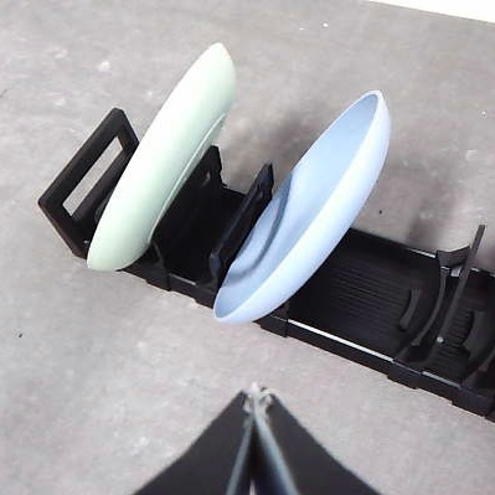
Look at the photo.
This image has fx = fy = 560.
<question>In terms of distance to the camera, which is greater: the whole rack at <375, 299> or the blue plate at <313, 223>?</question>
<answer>the whole rack</answer>
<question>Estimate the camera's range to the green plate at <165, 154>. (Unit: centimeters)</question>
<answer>about 33.4 cm</answer>
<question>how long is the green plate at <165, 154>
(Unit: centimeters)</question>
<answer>about 17.1 cm</answer>
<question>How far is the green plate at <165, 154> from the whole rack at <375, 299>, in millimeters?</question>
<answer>about 217 mm</answer>
